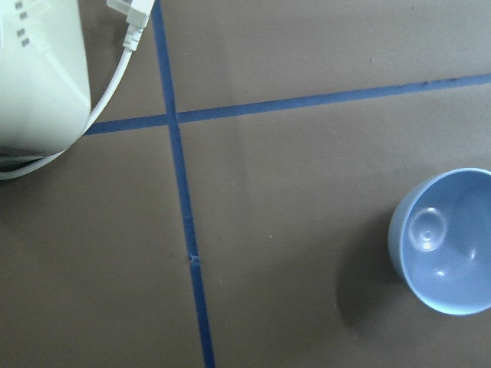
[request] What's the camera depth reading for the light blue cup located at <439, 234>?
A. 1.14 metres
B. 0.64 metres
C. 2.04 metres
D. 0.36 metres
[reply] D
